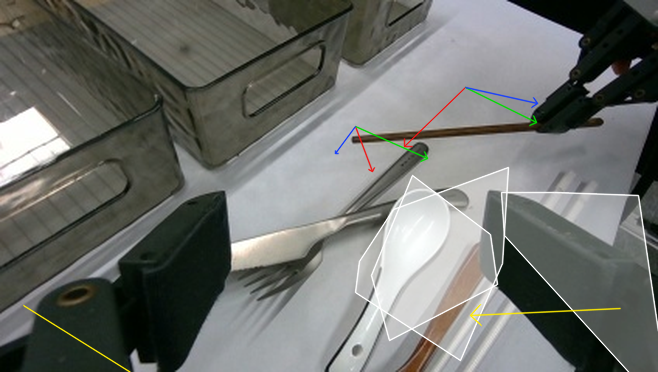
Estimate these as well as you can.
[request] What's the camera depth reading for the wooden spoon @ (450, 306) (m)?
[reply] Its depth is about 0.209 metres.
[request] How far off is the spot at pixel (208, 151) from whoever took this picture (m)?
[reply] I'd estimate 0.230 metres.
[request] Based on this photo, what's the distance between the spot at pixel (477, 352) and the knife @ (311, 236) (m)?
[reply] Approximately 0.122 metres.
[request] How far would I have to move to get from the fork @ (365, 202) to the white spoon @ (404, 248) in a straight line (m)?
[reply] roughly 0.045 metres
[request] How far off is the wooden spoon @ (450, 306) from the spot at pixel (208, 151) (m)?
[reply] Just about 0.188 metres.
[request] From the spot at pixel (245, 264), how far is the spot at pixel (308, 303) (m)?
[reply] Around 0.045 metres, point to point.
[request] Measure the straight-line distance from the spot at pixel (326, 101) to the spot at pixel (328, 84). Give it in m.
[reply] Estimated: 0.015 metres.
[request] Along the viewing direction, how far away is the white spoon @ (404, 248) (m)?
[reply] 0.222 metres.
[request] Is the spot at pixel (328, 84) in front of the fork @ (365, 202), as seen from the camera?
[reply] No
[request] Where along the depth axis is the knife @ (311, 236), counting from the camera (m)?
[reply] Estimated at 0.215 metres.
